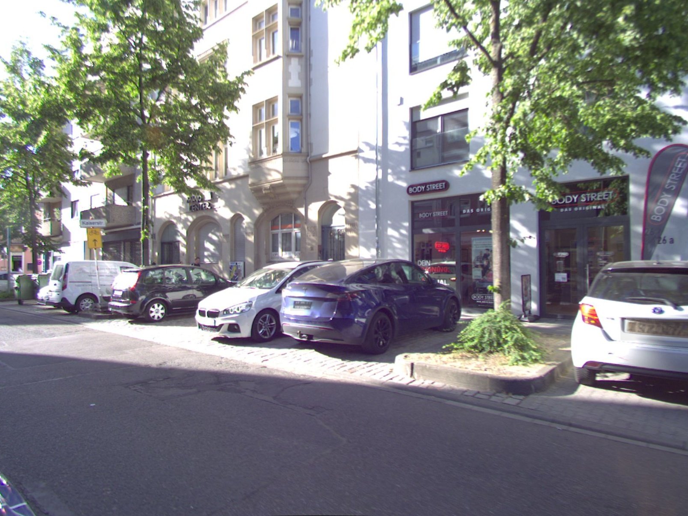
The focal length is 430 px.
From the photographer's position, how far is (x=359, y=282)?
7278 mm

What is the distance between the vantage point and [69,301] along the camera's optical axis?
13682 millimetres

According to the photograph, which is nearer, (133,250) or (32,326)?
(32,326)

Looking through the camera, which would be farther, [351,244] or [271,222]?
[271,222]

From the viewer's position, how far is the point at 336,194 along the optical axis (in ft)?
50.7

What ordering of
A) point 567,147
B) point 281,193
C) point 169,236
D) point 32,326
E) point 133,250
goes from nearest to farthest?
point 567,147, point 32,326, point 281,193, point 169,236, point 133,250

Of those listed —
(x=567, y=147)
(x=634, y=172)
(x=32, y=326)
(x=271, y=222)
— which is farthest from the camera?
(x=271, y=222)

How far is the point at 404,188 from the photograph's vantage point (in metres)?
13.7

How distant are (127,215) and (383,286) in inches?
871

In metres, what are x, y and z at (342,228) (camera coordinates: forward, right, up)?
(15.56, -0.07, 1.04)

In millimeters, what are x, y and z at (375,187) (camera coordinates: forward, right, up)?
(14455, 1045, 2309)

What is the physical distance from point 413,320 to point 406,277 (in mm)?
811

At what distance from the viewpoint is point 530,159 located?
288 inches

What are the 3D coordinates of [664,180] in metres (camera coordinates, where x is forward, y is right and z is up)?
(9.54, 6.85, 1.60)

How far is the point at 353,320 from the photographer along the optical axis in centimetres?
676

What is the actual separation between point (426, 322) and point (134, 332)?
7.12 m

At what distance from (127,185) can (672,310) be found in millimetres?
27643

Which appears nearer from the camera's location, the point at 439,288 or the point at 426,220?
the point at 439,288

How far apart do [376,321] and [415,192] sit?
7.20m

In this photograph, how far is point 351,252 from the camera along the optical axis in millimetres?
15025

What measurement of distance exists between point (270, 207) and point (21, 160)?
12926 millimetres

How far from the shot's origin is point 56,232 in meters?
32.8

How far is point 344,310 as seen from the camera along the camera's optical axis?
270 inches
